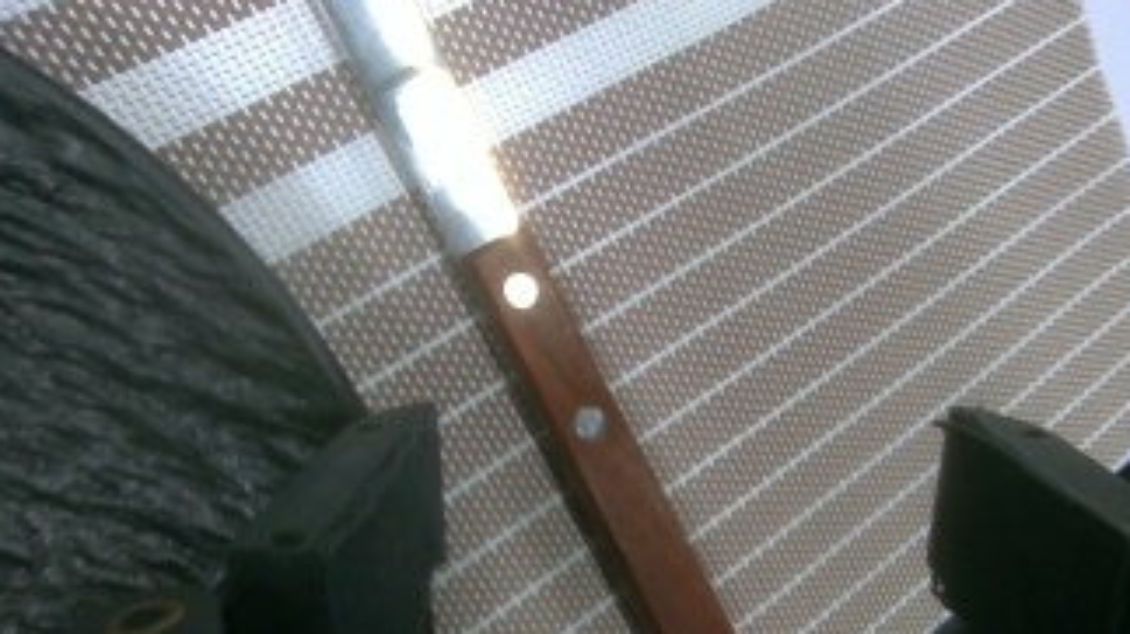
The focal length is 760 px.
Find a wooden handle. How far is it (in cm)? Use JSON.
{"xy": [599, 460], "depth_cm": 14.1}
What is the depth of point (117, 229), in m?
0.098
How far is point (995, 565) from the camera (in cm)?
8.5
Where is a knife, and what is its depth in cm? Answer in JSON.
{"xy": [435, 141], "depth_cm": 12.9}
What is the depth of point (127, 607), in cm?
6.3
